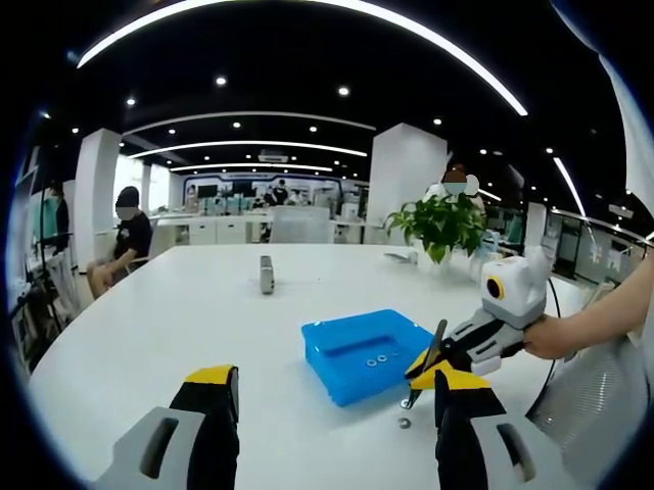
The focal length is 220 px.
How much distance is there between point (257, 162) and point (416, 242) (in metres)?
5.177

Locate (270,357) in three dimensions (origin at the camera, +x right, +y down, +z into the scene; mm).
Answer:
(-102, 139, 290)

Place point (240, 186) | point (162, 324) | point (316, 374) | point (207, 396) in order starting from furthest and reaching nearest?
point (240, 186) → point (162, 324) → point (316, 374) → point (207, 396)

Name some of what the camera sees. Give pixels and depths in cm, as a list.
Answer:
- loose washer [405,422]: 19.1 cm
- container [368,352]: 31.9 cm
- potted plant [441,227]: 65.7 cm

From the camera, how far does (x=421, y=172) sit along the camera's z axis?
116.32 inches

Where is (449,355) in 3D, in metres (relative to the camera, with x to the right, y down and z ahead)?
(0.119, 0.098, 0.196)

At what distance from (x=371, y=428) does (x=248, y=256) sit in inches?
30.44

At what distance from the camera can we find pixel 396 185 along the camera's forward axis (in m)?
2.953

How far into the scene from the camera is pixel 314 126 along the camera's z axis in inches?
145.24

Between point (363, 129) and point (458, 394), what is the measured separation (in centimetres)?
458.0

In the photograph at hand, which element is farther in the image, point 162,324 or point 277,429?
point 162,324

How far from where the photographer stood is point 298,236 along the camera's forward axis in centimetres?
170.7

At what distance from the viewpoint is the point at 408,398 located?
22.7 centimetres

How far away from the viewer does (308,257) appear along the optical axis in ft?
2.886

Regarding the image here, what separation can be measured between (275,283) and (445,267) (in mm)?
632

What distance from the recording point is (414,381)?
0.191 m

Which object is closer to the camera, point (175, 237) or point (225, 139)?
point (175, 237)

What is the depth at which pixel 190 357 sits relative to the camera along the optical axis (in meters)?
0.247
